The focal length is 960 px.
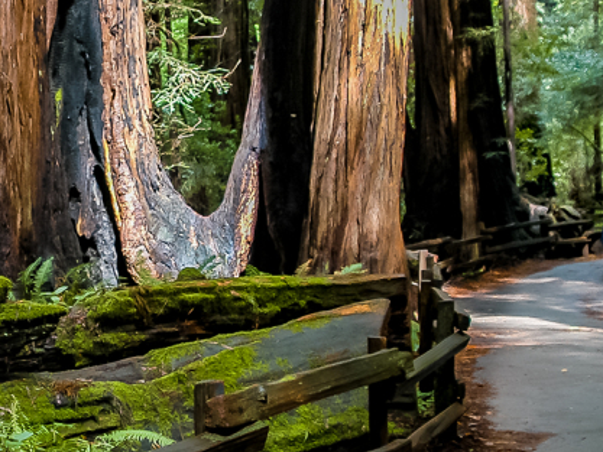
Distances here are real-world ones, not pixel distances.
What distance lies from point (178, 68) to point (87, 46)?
3882 millimetres

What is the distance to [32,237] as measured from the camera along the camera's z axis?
692 cm

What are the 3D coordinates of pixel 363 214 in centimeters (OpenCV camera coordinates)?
(54, -11, 907)

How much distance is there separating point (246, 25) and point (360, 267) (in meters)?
9.11

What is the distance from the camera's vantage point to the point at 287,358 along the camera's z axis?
6.68m

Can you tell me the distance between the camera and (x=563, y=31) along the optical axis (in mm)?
35352

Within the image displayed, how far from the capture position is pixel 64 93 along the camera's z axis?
281 inches

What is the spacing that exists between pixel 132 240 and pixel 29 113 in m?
1.25

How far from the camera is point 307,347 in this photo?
6.91 meters

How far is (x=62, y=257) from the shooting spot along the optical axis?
271 inches

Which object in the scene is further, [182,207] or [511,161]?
[511,161]

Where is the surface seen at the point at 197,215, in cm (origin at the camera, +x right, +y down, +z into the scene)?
(-90, -9, 832)

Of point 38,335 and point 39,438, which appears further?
point 38,335

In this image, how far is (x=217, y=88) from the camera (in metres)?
11.4

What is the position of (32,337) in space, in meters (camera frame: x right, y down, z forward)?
(-1.60, 0.67, 5.65)

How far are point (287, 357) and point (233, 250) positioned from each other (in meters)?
2.02

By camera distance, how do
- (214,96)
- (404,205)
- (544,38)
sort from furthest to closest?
(544,38) > (404,205) > (214,96)

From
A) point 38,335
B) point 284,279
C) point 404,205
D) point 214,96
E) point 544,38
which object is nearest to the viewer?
point 38,335

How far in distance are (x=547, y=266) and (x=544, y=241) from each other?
122cm

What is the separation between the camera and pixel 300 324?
7.02 meters

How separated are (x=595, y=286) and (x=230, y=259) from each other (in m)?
15.6

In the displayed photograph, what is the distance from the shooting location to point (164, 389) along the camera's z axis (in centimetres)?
594

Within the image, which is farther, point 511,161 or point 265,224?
point 511,161
